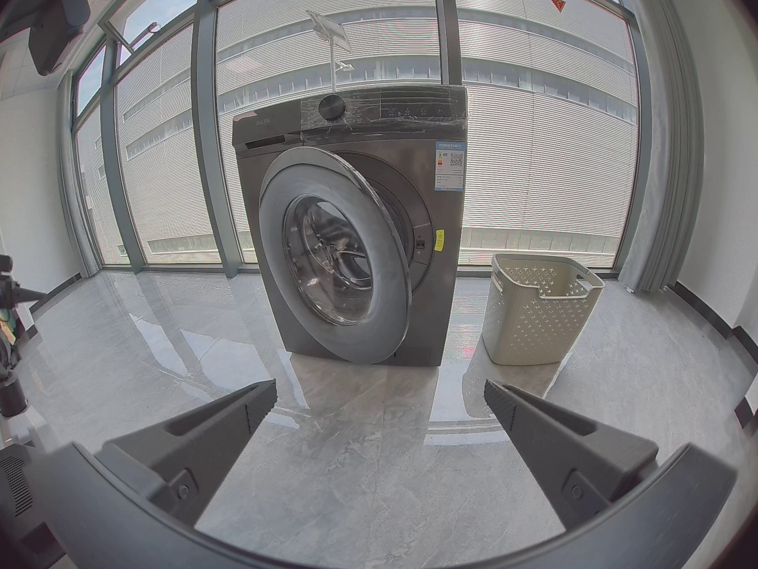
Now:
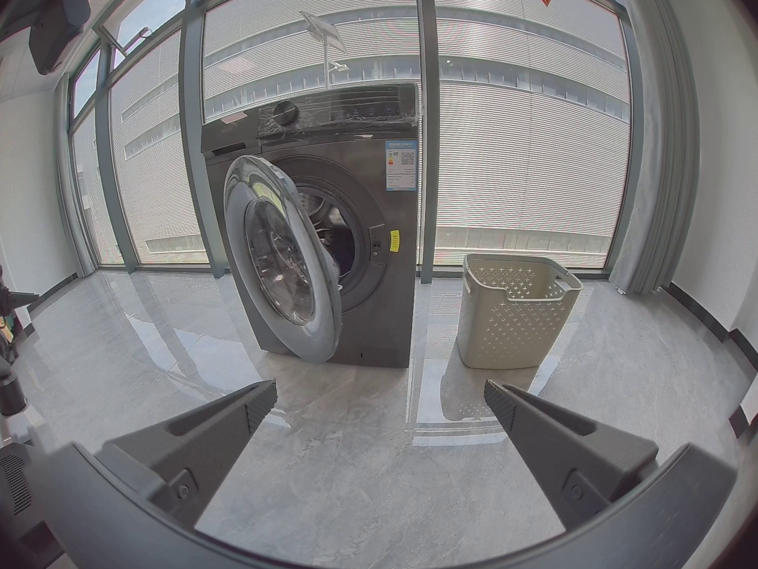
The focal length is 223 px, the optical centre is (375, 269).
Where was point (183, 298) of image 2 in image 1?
[195, 298]
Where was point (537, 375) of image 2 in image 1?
[559, 370]
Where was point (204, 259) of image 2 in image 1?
[213, 259]
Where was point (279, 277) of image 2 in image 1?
[314, 278]
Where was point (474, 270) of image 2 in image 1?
[503, 269]
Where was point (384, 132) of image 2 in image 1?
[435, 132]
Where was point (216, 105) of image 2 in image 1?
[230, 101]
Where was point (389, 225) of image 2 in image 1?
[434, 225]
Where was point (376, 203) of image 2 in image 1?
[423, 202]
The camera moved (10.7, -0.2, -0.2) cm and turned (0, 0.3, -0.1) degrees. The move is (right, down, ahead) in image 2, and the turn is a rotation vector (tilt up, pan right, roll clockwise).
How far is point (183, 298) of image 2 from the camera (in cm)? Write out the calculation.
Match in image 1: (195, 298)
Lens distortion: too large to triangulate
Estimated depth ≈ 120.9 cm
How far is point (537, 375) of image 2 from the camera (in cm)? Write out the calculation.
Match in image 1: (559, 370)
Lens distortion: too large to triangulate
Estimated depth ≈ 65.6 cm
